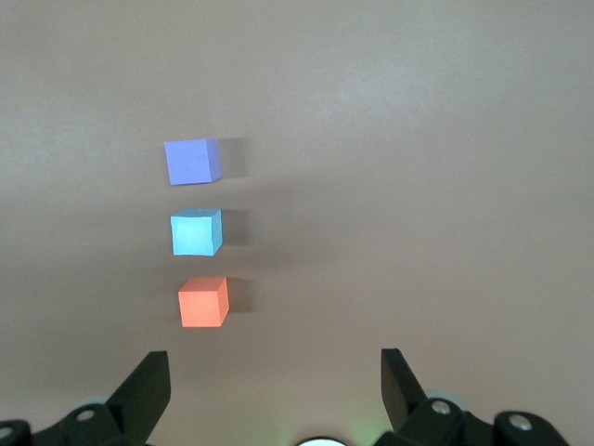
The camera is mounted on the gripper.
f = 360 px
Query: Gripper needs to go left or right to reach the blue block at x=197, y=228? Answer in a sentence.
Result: The side of the gripper that the blue block at x=197, y=228 is on is the left.
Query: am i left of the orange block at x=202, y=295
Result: no
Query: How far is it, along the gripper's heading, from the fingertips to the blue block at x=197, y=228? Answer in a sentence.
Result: In the gripper's forward direction, the gap from the tips to the blue block at x=197, y=228 measures 36 centimetres.
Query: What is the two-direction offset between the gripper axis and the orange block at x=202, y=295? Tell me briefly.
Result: Shift 14 centimetres to the left and 9 centimetres down.
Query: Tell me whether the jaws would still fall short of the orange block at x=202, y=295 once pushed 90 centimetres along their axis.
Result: no
